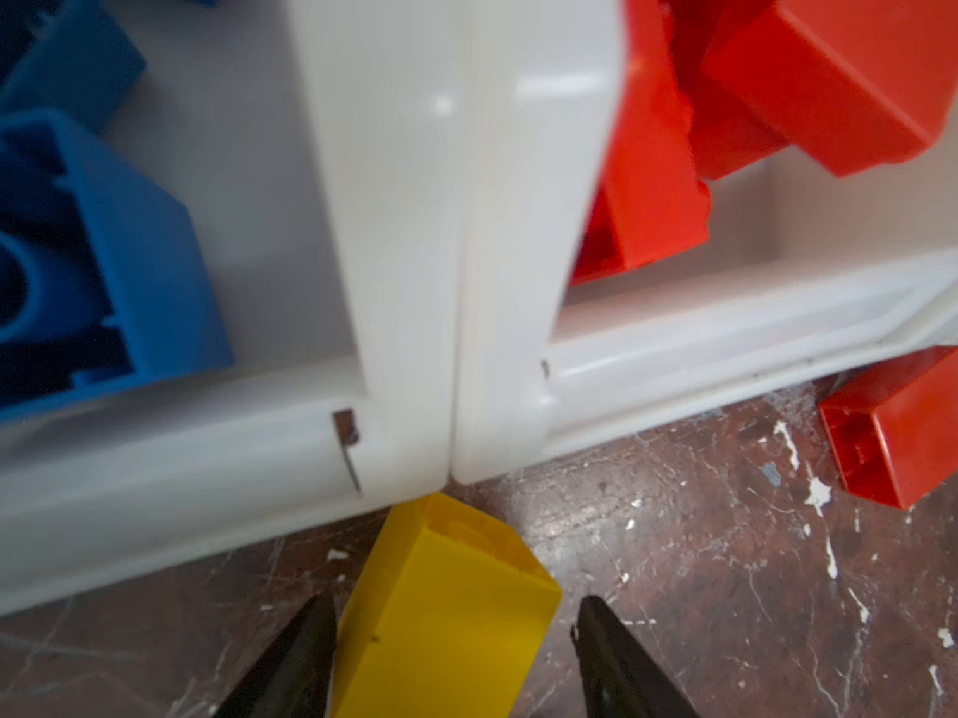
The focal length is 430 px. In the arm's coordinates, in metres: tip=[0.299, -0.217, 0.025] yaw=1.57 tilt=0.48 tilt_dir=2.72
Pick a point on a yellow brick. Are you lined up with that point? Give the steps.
Yellow brick: pixel (455, 596)
Going straight down, the gripper lands at: (452, 623)
Offset right in the image ≈ -0.003 m
Offset up in the image ≈ 0.014 m
Image right, in the arm's axes = (cos(yaw), sin(yaw)) = (cos(1.57), sin(1.57)) = (0.001, 1.000)
Image up, in the arm's axes = (-sin(yaw), cos(yaw)) = (-1.000, 0.001)
Move = offset right × image right + offset up × image up = -0.003 × (0.001, 1.000) + 0.014 × (-1.000, 0.001) = (-0.014, -0.003) m
Goal = tip + move = (0.299, -0.217) + (-0.014, -0.003) = (0.285, -0.220) m
Length of the move = √((-0.014)² + (-0.003)²) = 0.014 m
Lined up (within 0.02 m)? 0.014 < 0.02, so yes
